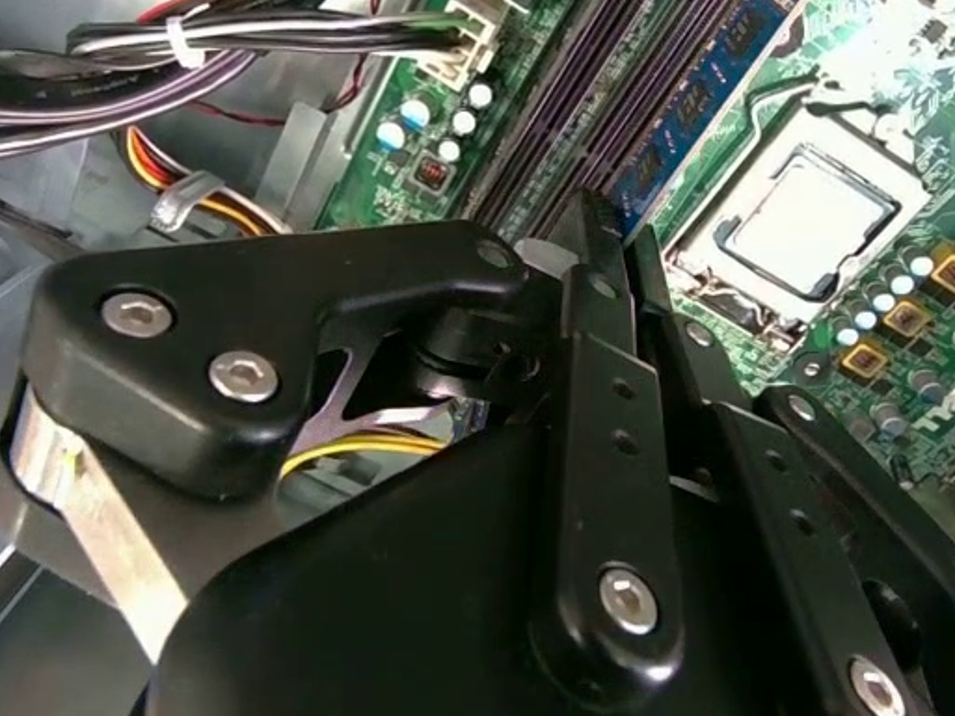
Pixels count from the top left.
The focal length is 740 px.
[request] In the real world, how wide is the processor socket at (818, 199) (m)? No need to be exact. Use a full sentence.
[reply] The physical width of the processor socket at (818, 199) comes out to 0.06 meters.
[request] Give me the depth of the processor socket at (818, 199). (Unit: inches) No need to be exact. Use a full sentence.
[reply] From where the picture was taken, the processor socket at (818, 199) is about 8 inches away.
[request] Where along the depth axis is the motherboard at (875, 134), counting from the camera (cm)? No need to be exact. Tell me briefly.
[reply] The depth of the motherboard at (875, 134) is 19 centimeters.
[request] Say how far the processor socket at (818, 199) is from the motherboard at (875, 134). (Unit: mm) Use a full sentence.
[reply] In the real scene, the processor socket at (818, 199) and the motherboard at (875, 134) are separated by 22 millimeters, point to point.
